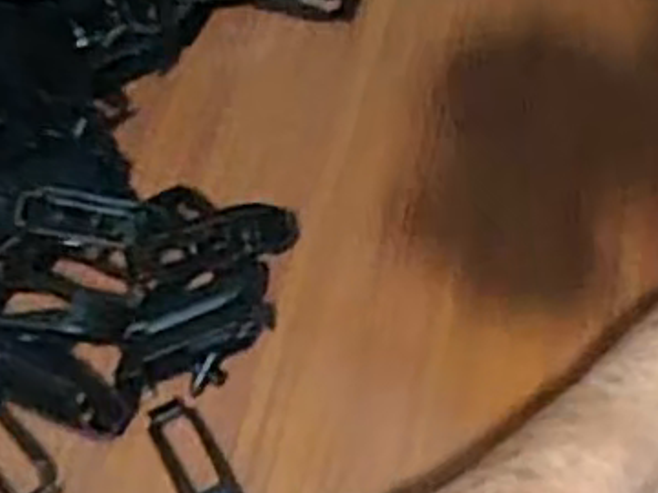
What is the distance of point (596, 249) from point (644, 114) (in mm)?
63

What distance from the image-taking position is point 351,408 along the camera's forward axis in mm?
396

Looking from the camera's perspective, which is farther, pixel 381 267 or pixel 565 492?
pixel 381 267

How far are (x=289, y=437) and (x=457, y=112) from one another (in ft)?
0.465

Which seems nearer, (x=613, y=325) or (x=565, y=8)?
(x=613, y=325)

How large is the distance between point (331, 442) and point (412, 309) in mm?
57

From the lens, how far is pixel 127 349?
0.401 metres

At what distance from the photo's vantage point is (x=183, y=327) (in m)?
0.403

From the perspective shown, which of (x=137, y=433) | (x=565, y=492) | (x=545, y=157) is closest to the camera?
(x=565, y=492)

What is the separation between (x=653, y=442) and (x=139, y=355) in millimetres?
183

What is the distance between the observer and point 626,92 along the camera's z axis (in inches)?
17.83

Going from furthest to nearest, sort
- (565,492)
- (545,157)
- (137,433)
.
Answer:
(545,157)
(137,433)
(565,492)

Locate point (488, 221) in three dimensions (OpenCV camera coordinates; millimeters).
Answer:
(58, -9, 428)

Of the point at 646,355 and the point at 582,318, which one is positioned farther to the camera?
the point at 582,318

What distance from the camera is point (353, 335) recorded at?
412 mm

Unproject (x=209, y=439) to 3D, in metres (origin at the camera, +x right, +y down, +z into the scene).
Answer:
(-0.040, 0.065, 0.392)

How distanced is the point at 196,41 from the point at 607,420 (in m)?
0.261

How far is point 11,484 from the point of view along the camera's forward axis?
388 mm

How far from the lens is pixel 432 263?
0.422 metres

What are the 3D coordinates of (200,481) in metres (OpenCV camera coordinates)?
(-0.042, 0.076, 0.381)

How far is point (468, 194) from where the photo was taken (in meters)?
0.433

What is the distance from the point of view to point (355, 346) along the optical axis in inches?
16.10

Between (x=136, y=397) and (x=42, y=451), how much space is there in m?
0.035
